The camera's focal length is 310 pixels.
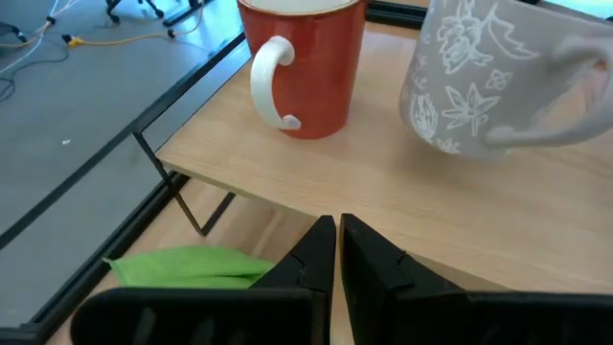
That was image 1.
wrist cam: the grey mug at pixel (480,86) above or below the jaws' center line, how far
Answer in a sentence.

The vertical component of the grey mug at pixel (480,86)'s offset from the gripper axis, in the wrist image, is 4.4 cm up.

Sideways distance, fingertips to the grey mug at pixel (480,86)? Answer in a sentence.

Centering the tool tip on the grey mug at pixel (480,86) calls for a sideways translation of 8.1 cm to the right.

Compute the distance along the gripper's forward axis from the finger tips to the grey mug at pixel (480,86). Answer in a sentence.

The gripper's remaining advance to be level with the grey mug at pixel (480,86) is 7.5 cm.

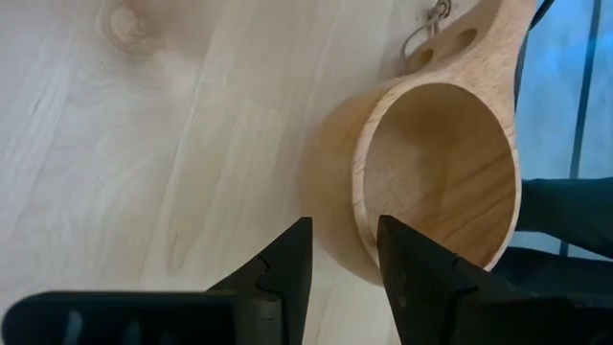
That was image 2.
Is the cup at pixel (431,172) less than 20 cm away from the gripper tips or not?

Yes.

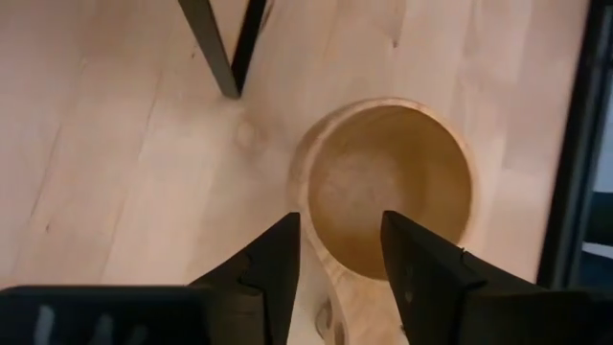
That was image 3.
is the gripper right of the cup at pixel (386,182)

No.

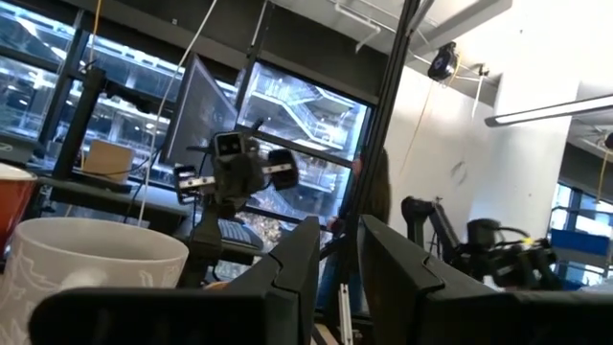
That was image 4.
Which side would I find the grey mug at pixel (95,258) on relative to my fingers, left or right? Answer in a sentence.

Relative to the end effector, the grey mug at pixel (95,258) falls on the left.

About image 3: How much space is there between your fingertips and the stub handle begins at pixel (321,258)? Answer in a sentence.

The distance from the fingertips to the stub handle begins at pixel (321,258) is 3.5 cm.

